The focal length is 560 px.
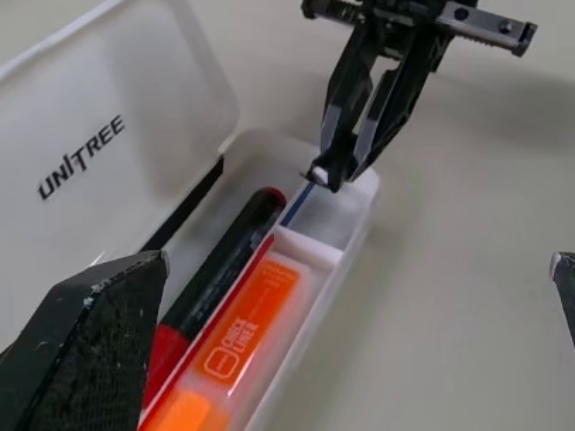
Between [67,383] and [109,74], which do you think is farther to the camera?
[109,74]

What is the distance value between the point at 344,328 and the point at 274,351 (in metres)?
0.038

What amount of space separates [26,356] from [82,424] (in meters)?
0.011

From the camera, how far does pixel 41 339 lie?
0.067 metres

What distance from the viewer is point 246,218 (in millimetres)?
272

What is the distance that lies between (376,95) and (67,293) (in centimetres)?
21.0

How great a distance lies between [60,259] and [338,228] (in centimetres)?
13.3

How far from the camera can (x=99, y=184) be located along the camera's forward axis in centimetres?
24.9

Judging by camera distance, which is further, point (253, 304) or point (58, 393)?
point (253, 304)

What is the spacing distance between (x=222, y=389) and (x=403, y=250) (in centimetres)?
12.0

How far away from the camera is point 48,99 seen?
22.7 centimetres

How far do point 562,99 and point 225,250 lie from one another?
27.5 centimetres

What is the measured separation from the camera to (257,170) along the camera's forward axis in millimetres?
313

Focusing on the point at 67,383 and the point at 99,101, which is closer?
the point at 67,383

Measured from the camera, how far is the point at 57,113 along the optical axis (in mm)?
231

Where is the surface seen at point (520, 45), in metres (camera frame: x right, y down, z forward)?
(0.100, -0.073, 0.238)

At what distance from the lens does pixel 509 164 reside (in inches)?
13.17

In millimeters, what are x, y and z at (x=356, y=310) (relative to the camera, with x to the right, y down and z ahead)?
(32, 44, 262)

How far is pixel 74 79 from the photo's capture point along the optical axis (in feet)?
0.778

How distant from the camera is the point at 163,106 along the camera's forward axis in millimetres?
276

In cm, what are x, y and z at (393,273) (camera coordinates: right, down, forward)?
(5.2, 2.9, 27.6)
